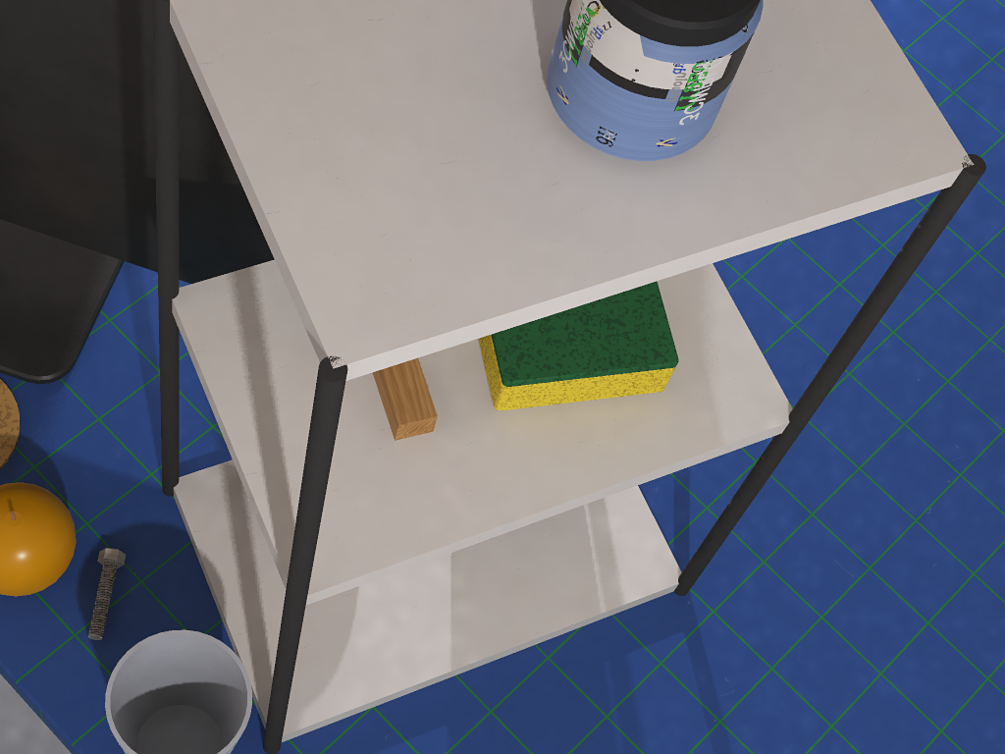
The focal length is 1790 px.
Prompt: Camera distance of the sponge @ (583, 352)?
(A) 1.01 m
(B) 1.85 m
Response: A

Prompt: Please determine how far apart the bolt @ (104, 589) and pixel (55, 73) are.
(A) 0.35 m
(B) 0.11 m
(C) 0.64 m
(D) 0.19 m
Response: A

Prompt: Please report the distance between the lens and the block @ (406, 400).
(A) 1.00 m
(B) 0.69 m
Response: A

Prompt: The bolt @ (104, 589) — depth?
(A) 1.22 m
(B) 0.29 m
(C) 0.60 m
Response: A

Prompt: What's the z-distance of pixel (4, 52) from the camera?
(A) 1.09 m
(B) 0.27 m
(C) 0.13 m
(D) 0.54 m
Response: A

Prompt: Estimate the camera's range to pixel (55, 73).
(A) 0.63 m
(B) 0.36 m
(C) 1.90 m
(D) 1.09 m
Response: D

